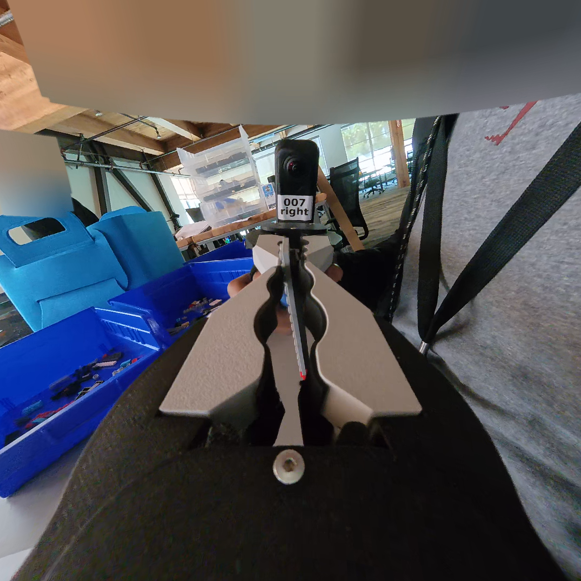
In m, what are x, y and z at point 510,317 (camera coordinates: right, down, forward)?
(0.108, 0.013, 0.127)

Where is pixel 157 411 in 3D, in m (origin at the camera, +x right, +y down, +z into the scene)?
(-0.033, 0.030, 0.063)

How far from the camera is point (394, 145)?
5.00m

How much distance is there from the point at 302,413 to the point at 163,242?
703 millimetres

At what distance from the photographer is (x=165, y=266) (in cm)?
71.8

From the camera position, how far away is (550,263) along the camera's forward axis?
0.10m

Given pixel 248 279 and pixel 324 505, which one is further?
pixel 248 279

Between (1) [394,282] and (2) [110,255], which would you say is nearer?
(1) [394,282]

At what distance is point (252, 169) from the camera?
1632 mm

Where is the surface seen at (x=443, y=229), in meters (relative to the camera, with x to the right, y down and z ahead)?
(0.109, -0.044, 0.185)

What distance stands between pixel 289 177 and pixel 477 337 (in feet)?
0.71

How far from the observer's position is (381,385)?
7.0 centimetres

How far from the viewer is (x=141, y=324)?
0.37 metres

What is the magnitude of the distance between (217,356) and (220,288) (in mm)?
561

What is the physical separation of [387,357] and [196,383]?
0.06m

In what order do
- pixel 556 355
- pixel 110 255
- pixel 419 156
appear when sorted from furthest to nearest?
pixel 110 255 → pixel 419 156 → pixel 556 355

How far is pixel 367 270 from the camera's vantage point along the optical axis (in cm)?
33.4

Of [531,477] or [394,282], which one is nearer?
[531,477]

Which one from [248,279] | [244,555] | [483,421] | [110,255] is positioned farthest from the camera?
[110,255]

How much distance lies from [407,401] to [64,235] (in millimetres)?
719

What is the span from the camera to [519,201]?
4.57 inches

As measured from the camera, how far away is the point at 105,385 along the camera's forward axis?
0.31 metres

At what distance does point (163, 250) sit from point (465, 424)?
32.36 inches
